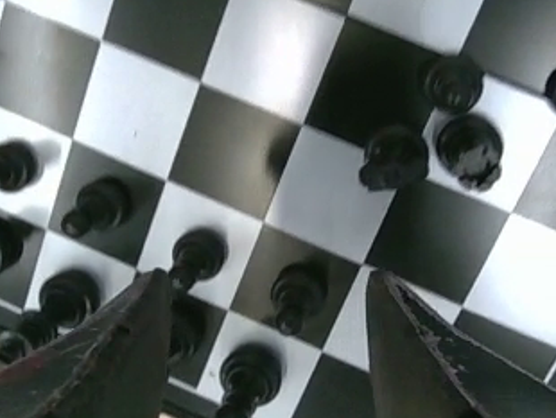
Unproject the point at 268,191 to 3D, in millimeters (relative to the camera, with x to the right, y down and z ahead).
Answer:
(-3, -5, 206)

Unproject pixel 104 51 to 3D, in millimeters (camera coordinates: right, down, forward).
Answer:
(-50, -46, 202)

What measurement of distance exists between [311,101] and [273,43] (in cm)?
1.9

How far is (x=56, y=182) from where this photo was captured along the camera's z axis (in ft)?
0.714

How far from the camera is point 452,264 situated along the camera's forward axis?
0.202 m

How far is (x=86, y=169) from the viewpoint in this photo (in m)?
0.214

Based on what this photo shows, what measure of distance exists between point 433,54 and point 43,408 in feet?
0.464

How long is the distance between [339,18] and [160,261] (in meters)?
0.091

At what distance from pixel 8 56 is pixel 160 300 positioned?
11.5 centimetres

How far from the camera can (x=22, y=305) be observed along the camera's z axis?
0.233 m

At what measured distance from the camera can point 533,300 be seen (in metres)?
0.201

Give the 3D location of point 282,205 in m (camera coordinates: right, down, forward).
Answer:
(0.001, -0.001, 0.206)

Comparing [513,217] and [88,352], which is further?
[513,217]

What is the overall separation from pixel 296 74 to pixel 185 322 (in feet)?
0.271

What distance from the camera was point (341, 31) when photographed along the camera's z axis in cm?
18.8

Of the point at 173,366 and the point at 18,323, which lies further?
the point at 173,366

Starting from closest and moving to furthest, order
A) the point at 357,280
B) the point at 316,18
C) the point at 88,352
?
1. the point at 88,352
2. the point at 316,18
3. the point at 357,280

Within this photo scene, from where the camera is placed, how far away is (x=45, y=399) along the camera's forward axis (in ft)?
0.271

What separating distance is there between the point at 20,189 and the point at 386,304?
137mm

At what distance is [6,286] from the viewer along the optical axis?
0.233 meters

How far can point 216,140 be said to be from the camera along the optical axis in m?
0.204

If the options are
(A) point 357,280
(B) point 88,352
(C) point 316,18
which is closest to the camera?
(B) point 88,352

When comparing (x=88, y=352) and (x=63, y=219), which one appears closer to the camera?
(x=88, y=352)
